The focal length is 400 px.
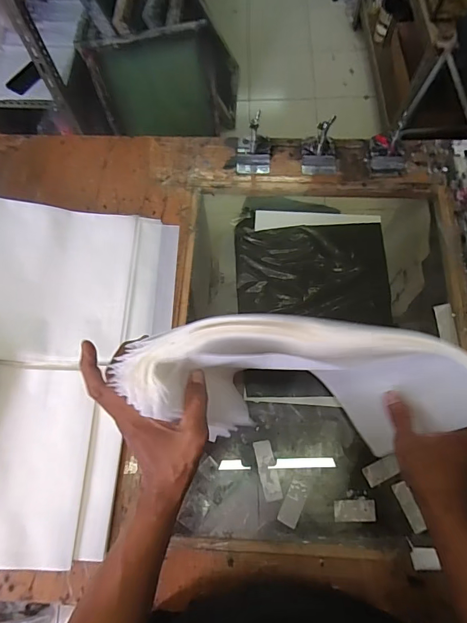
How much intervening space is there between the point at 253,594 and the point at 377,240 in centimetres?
54.8

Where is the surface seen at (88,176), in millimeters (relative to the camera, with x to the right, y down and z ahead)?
(-262, -242, 726)

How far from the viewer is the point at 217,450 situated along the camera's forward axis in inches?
22.57

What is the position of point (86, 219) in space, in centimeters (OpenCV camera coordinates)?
(-24.3, -15.1, 66.5)

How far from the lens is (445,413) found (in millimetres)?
390

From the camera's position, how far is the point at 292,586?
51.2cm

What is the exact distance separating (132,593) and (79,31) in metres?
1.590

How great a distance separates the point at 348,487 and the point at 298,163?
21.19 inches

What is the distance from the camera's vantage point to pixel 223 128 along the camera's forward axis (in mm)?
1575

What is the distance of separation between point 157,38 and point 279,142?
2.599 ft

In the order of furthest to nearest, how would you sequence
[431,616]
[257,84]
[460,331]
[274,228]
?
[257,84] > [274,228] > [460,331] > [431,616]

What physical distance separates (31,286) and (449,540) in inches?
24.35

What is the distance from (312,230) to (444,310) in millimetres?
245

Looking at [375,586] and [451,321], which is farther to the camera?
[451,321]

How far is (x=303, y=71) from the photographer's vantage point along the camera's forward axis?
1.772 meters

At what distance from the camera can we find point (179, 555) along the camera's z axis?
1.727 ft

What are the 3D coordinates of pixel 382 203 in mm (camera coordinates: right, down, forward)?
(422, -306, 1142)

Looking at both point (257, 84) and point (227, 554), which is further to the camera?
point (257, 84)

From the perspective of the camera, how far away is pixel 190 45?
129.5cm

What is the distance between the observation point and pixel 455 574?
36.4cm

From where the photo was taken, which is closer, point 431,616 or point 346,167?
point 431,616

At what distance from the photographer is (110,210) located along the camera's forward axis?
71.0cm

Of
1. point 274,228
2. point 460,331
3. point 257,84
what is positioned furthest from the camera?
point 257,84
